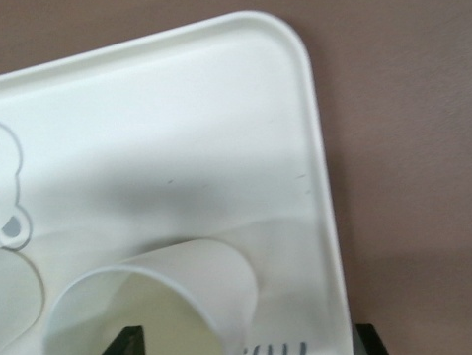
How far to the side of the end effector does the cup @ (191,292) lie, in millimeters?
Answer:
left by 19 millimeters
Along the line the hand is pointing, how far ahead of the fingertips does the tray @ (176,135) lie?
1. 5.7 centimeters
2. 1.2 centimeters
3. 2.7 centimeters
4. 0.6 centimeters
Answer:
1.
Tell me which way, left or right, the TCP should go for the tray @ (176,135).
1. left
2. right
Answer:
1.
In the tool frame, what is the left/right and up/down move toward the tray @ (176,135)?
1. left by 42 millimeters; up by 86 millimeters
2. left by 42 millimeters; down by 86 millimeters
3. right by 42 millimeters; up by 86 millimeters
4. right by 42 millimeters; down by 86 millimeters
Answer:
1.
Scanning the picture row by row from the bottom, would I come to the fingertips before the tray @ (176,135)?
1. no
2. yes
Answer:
2.
